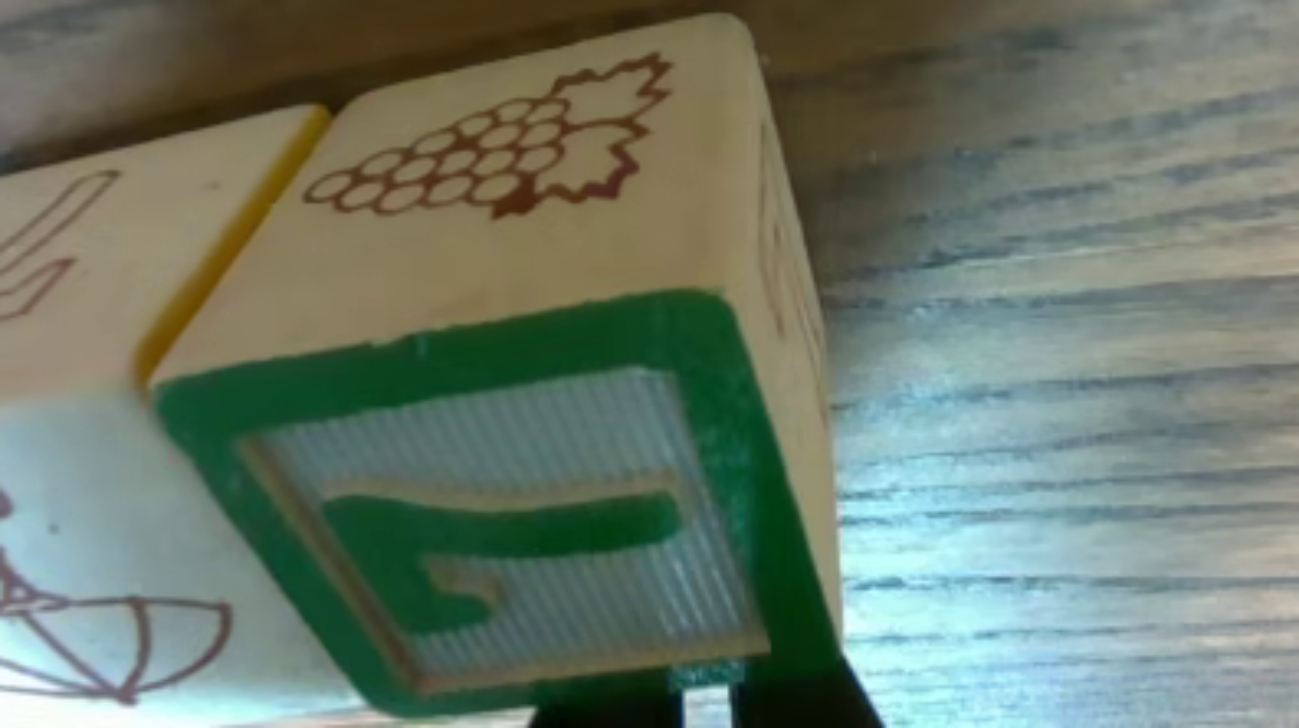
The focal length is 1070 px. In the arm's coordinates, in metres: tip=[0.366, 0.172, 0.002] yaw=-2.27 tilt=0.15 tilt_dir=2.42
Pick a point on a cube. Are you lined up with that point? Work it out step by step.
Cube: pixel (493, 375)
Where the gripper would land: (733, 537)
Offset right in the image ≈ -0.011 m
Offset up in the image ≈ 0.047 m
Image right, in the arm's axes = (cos(yaw), sin(yaw)) = (cos(-2.27), sin(-2.27)) = (-0.644, -0.765)
Image up, in the arm's axes = (-sin(yaw), cos(yaw)) = (0.765, -0.644)
Move = offset right × image right + offset up × image up = -0.011 × (-0.644, -0.765) + 0.047 × (0.765, -0.644) = (0.043, -0.022) m
New position = tip + move = (0.366, 0.172) + (0.043, -0.022) = (0.409, 0.150) m
Length of the move = √(0.043² + (-0.022)²) = 0.048 m
Lined up (within 0.02 m)? 0.048 ≥ 0.02, so no
